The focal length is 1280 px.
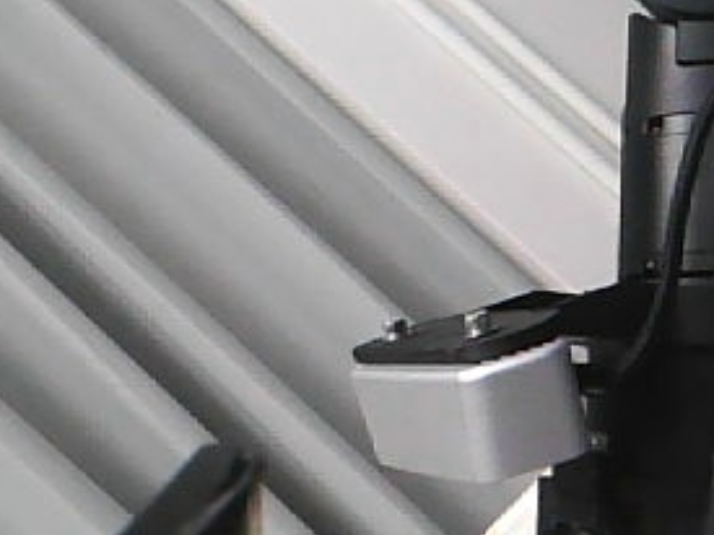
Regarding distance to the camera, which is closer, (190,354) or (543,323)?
(543,323)

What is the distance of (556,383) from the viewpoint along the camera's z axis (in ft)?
0.871

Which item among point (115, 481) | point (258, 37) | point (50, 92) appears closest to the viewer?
point (115, 481)

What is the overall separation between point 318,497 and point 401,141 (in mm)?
367

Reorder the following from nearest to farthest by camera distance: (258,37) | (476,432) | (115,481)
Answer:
(476,432), (115,481), (258,37)

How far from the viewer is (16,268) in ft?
3.222

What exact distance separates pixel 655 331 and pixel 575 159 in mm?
981

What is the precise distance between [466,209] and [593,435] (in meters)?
0.908

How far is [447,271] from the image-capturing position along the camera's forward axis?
1.157 metres

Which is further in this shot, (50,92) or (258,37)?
(258,37)

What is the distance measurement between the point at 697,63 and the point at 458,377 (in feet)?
0.325

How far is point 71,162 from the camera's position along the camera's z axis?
1103mm

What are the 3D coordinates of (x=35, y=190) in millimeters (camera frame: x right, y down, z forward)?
(-251, -61, 1036)

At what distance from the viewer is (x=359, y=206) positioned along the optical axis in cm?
117.2

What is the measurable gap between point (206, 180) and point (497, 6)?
42.0cm

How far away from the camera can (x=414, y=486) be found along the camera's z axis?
102.8 cm

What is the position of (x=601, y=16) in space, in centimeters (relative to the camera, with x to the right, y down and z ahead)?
(27.1, -27.8, 139.0)

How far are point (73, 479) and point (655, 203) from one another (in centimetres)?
68.0

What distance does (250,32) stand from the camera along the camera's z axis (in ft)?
4.039

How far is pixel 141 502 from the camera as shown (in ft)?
3.118

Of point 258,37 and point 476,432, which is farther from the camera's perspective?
point 258,37

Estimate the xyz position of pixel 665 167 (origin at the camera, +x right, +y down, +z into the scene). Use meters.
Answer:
(0.073, -0.023, 0.295)

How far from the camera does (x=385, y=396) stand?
10.50 inches
